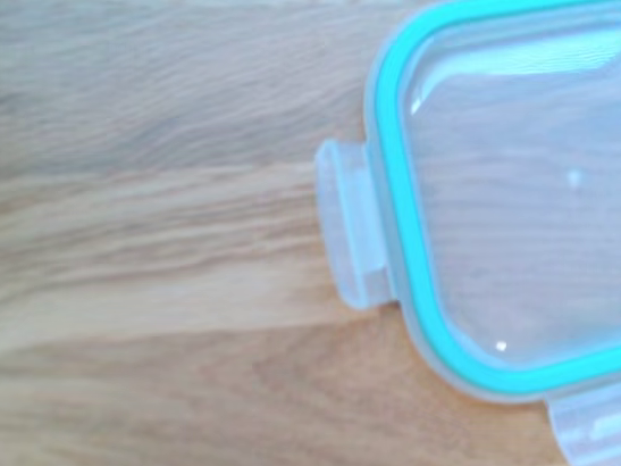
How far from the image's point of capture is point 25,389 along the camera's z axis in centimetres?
20.1

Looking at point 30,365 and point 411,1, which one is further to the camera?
point 411,1

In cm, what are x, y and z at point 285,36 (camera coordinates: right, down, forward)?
(-0.8, -6.4, 22.5)

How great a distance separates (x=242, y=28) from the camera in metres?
0.223

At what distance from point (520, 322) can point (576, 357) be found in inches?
0.83

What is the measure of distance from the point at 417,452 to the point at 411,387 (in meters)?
0.021

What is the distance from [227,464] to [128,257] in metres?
0.069

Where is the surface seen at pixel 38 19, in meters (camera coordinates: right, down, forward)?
(-0.083, -0.065, 0.215)

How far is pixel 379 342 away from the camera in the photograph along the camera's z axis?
217 millimetres

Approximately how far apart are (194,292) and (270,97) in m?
0.067

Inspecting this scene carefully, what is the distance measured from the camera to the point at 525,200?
0.748ft

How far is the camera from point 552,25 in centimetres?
23.7

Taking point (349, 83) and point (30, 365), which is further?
point (349, 83)

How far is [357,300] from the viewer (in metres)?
0.217

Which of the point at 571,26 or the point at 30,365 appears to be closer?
the point at 30,365

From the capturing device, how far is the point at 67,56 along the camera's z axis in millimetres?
215

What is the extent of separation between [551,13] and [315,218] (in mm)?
111

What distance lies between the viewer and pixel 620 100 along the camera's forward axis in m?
0.237

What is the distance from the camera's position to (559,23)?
9.36 inches

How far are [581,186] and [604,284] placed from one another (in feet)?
0.111

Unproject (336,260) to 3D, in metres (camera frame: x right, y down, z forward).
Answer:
(0.008, 0.009, 0.217)
